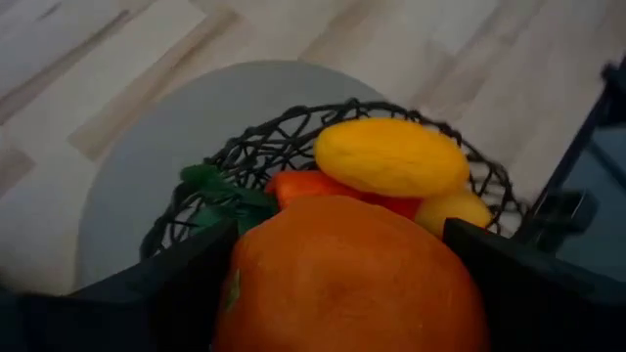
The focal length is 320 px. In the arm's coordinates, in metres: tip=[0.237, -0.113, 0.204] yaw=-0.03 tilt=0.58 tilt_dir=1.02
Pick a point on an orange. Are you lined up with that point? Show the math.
Orange: pixel (352, 279)
Going straight down, the gripper lands at: (344, 234)
Gap right in the picture ≈ -0.014 m, after correcting for the viewing angle (in raw pixels, the point is right of the landing spot)
Gap up in the picture ≈ -0.008 m
Picture right, in the arm's axes = (cos(yaw), sin(yaw)) = (cos(-0.03), sin(-0.03)) = (1.000, -0.030)
Picture up, in the arm's axes = (-sin(yaw), cos(yaw)) = (0.030, 1.000)
Move = gap right × picture right + gap up × picture up = -0.014 × (1.000, -0.030) + (-0.008) × (0.030, 1.000) = (-0.014, -0.008) m
Goal = tip + move = (0.237, -0.113) + (-0.014, -0.008) = (0.223, -0.121) m
Length of the move = √((-0.014)² + (-0.008)²) = 0.016 m
Lined up (within 0.02 m)? 0.016 < 0.02, so yes
